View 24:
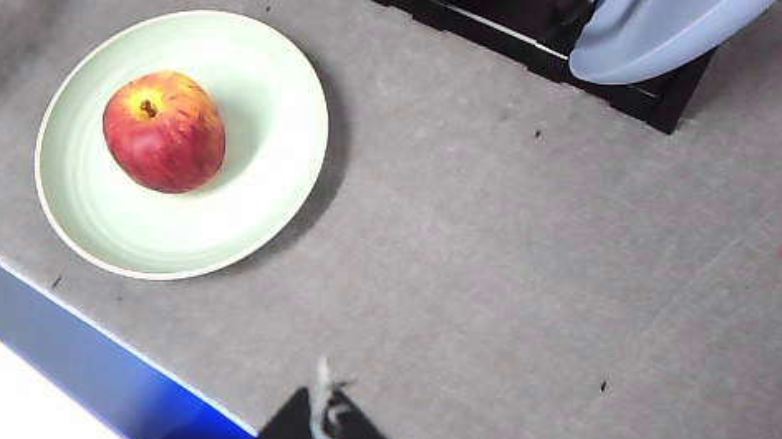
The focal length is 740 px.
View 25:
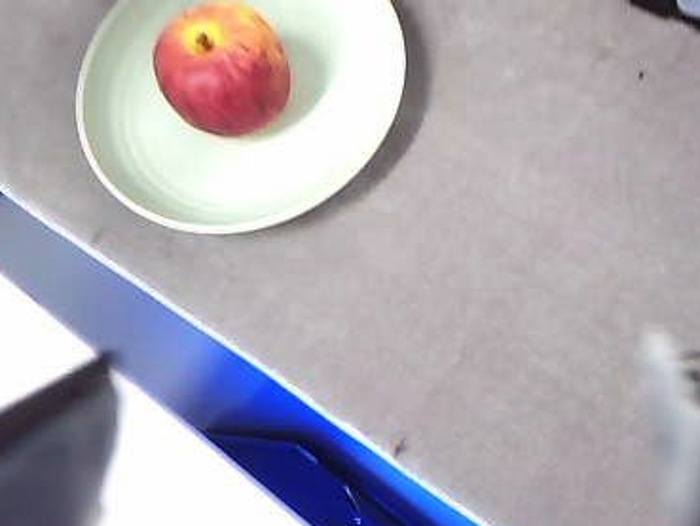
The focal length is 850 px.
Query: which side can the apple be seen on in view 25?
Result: left
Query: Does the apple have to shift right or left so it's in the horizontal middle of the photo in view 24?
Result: right
